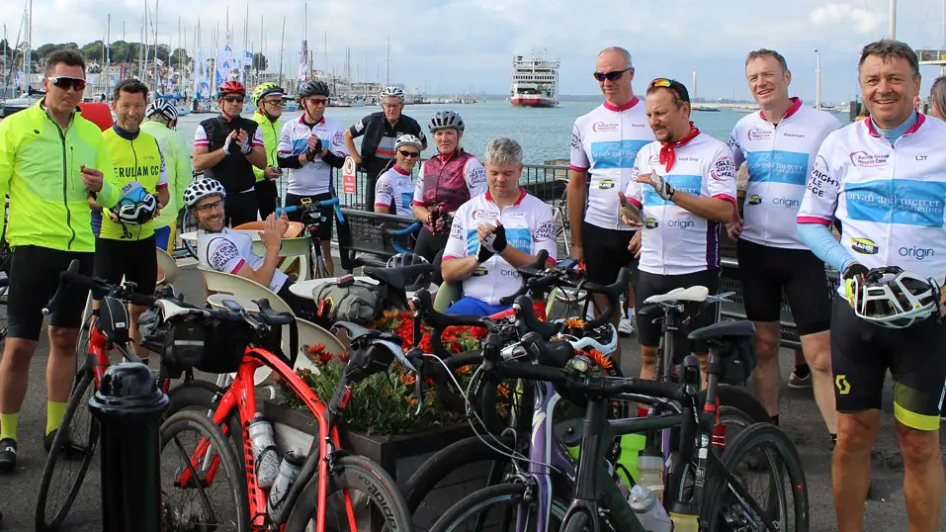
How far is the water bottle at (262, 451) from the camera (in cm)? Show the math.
Edge pixels: (258, 414), (271, 486)
Physical size ~ 28.2 cm
Apparent size = sqrt((271 - 258)**2 + (486 - 414)**2) = 73 px
Focal length ~ 900 px
Distance = focal length * physical size / apparent size = 900 * 28.2 / 73 = 347.7 cm
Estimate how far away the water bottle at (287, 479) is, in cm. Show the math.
Edge pixels: (297, 453), (269, 515)
Physical size ~ 25.0 cm
Apparent size = sqrt((297 - 269)**2 + (515 - 453)**2) = 68 px
Distance = focal length * physical size / apparent size = 900 * 25.0 / 68 = 330.9 cm
